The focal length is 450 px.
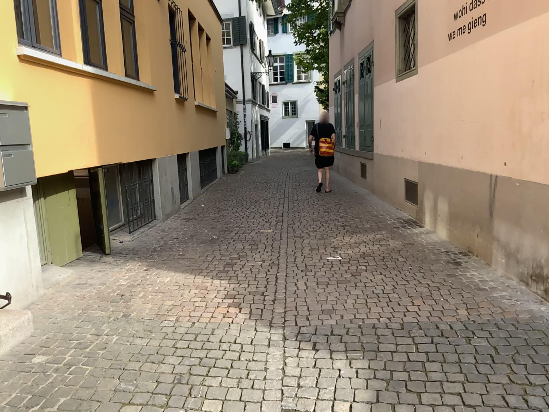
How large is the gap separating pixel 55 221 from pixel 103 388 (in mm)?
2227

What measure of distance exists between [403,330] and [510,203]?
5.34ft

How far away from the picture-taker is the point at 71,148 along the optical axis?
4523 mm

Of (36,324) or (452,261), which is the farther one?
(452,261)

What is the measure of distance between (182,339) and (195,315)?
1.43 feet

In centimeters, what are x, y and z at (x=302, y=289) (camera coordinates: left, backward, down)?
(-30, -423, 78)

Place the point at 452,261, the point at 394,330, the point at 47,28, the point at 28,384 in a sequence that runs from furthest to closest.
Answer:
the point at 452,261
the point at 47,28
the point at 394,330
the point at 28,384

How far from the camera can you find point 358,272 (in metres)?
4.64

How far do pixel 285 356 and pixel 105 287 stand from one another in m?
2.04

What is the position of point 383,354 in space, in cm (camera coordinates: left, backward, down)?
(-74, -295, 96)

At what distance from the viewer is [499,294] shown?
380cm

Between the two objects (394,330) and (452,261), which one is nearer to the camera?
(394,330)

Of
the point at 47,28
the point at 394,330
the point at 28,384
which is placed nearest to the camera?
the point at 28,384

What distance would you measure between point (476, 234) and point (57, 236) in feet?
13.8

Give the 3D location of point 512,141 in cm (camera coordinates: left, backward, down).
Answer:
(-209, -392, -56)

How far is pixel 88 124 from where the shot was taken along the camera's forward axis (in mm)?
4703

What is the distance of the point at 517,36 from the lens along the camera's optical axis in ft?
12.6

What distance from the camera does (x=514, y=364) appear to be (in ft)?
8.94

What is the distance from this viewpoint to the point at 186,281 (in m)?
4.49

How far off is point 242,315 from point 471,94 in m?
3.29

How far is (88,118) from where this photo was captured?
4699 mm

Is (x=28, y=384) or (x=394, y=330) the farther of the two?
(x=394, y=330)

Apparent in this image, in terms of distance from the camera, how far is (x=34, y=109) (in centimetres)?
400
